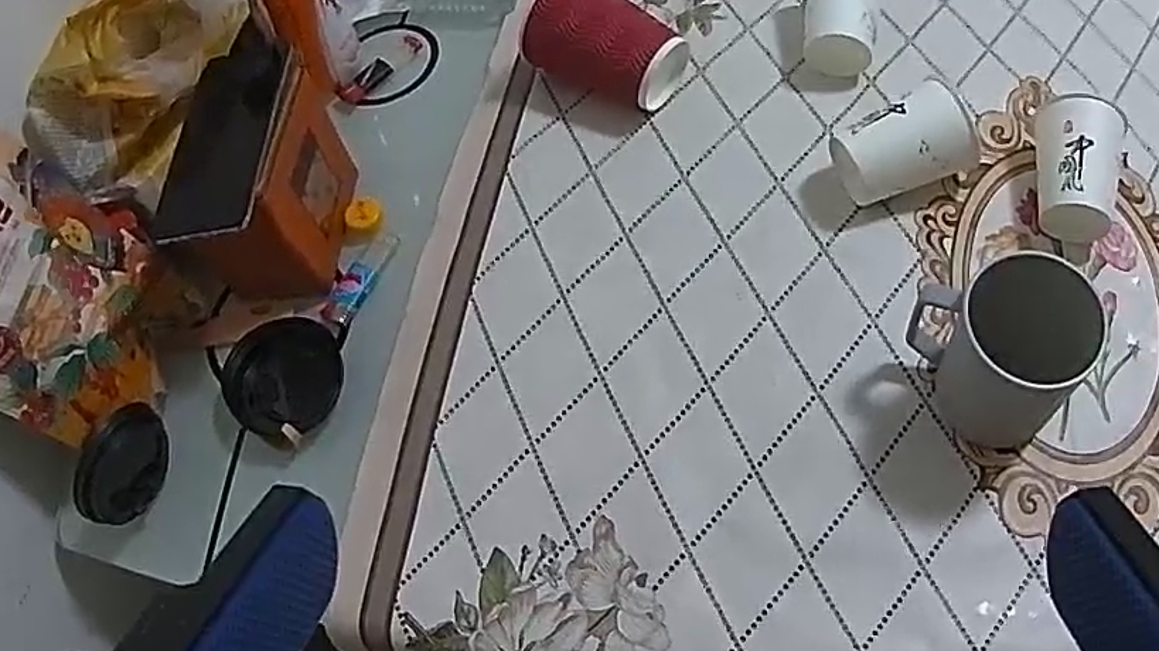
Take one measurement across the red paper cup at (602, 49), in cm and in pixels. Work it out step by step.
Physical size ≈ 8.3 cm
Endpoints: (574, 93), (633, 1)
Size in pixels = √((633 − 574)² + (93 − 1)²) = 109 px
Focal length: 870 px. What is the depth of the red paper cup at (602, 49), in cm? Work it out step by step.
Depth = focal length × physical size ÷ size in pixels = 870 × 8.3 ÷ 109 = 66.2 cm
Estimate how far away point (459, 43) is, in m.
0.725
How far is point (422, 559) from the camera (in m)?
0.474
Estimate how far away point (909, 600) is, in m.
0.447
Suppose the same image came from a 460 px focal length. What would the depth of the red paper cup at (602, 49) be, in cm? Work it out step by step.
Depth = focal length × physical size ÷ size in pixels = 460 × 8.3 ÷ 109 = 35.0 cm
